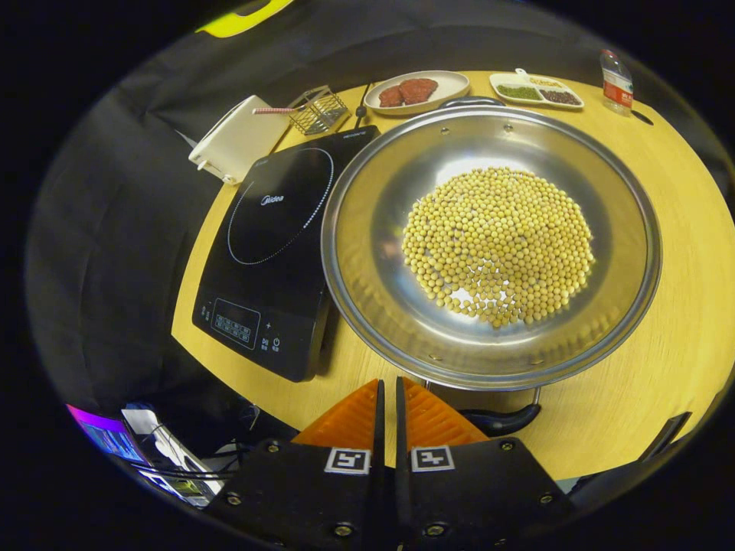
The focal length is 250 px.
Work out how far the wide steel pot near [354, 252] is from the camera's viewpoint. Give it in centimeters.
19.7 cm
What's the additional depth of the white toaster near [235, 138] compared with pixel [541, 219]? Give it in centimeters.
18.7 cm
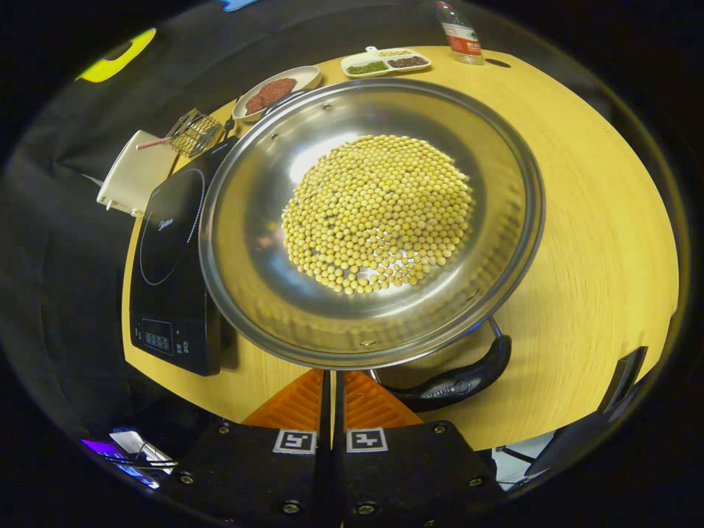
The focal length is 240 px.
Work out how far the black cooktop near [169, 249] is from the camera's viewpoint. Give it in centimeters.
23.0 cm
